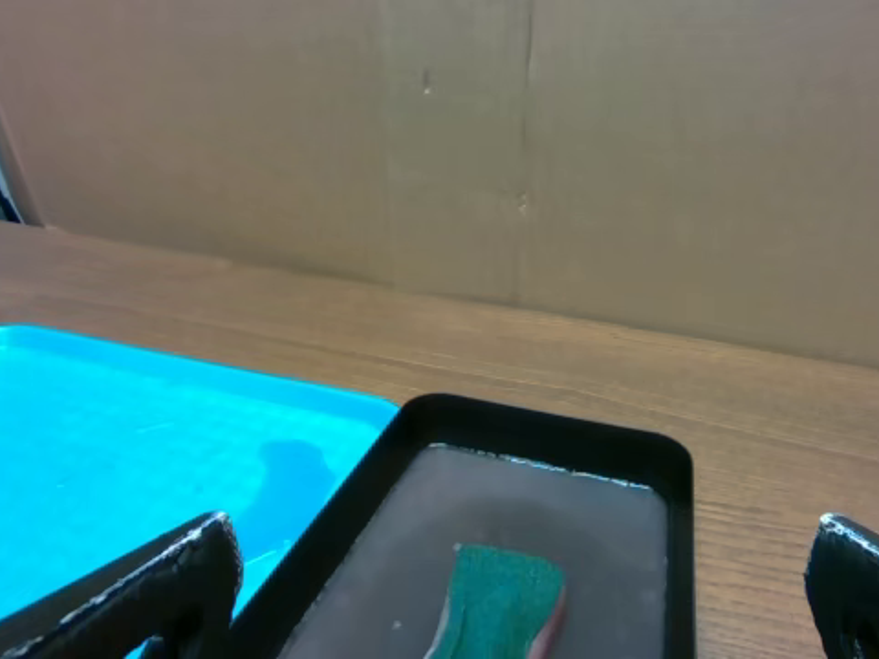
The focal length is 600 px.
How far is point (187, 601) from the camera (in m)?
0.082
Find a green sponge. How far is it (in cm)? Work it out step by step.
Location: (508, 586)
Opposite edges: (447, 599), (555, 626)
Apparent span = sqrt((555 - 447)**2 + (626 - 599)**2) = 111 px
Actual span ~ 5.5 cm
Distance from the camera = focal length * actual span / apparent span = 600 * 5.5 / 111 = 29.7 cm
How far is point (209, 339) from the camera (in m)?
0.546
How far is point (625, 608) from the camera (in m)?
0.303
